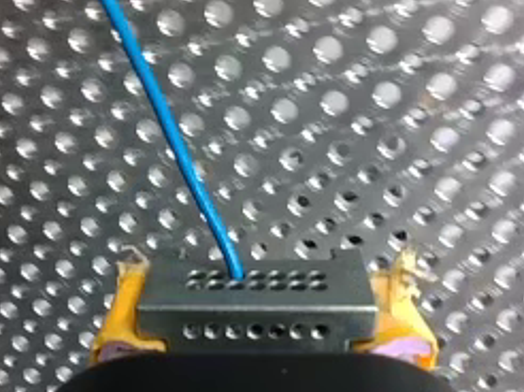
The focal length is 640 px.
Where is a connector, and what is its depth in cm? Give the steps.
Pixel: (258, 320)
Opposite edges: (136, 310), (373, 300)
Size in pixels = sqrt((373 - 136)^2 + (310 - 300)^2) = 237 px
Actual size: about 4.2 cm
Depth = focal length * actual size / size in pixels = 640 * 4.2 / 237 = 11.3 cm
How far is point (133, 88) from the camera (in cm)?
26.8
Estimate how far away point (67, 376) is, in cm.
34.1
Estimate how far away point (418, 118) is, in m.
0.247
